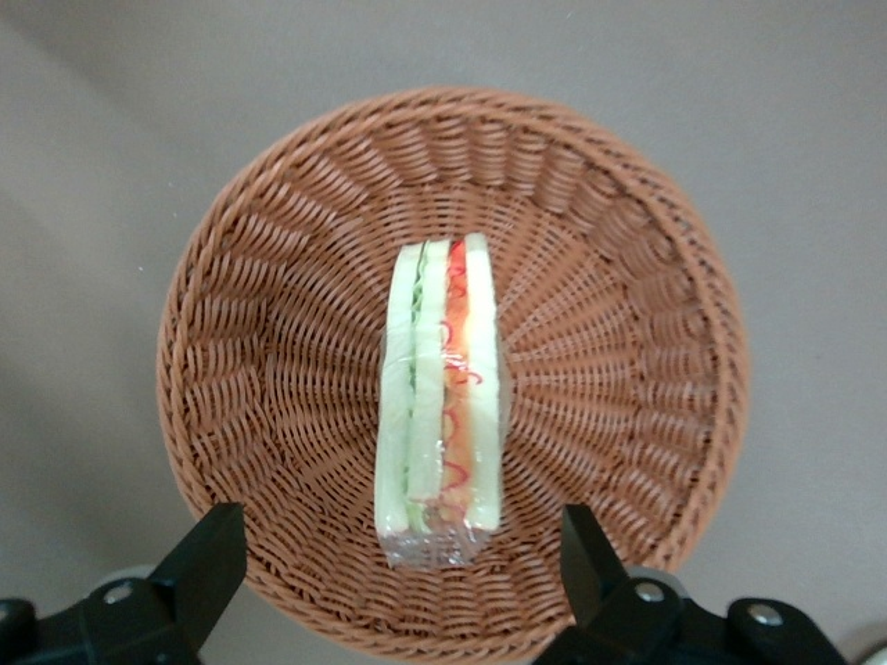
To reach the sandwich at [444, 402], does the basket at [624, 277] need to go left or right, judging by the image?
left
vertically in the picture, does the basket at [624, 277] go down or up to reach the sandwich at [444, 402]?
down
